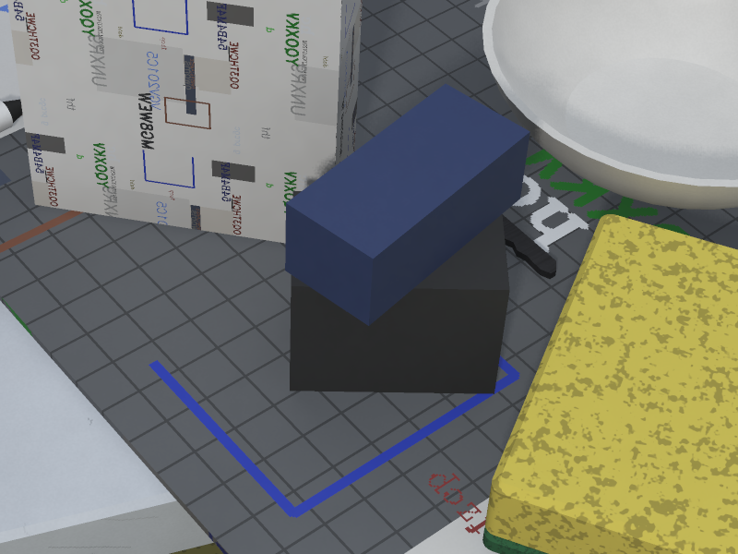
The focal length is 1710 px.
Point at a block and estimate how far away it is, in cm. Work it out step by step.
Position in the image: (405, 202)
Edges: (305, 283), (503, 116)
Apparent size = √((503 − 305)² + (283 − 116)²) = 259 px
True size ≈ 7.1 cm
Depth = focal length × true size ÷ apparent size = 1710 × 7.1 ÷ 259 = 46.9 cm
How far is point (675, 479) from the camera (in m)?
0.43
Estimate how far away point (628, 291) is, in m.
0.47
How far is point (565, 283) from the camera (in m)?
0.52
